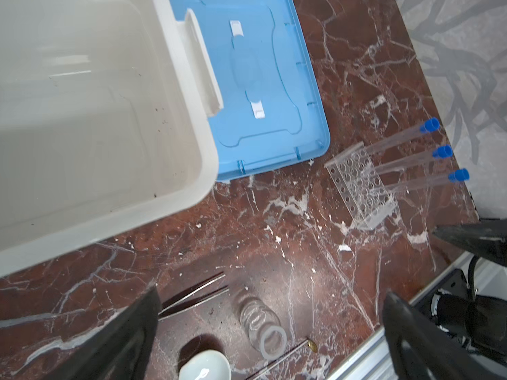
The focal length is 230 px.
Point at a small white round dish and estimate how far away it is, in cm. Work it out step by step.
Location: (208, 366)
Edge pixels: (184, 364), (229, 364)
Size in the image = 229 − 184 = 45 px
Actual size ≈ 5.7 cm
Distance from the camera = focal length × actual size / size in the image = 230 × 5.7 / 45 = 29.1 cm
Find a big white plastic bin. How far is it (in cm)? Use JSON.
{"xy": [83, 96], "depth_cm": 30.2}
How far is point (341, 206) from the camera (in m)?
0.431
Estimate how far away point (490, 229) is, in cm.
19.2
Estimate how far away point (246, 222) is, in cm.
36.1
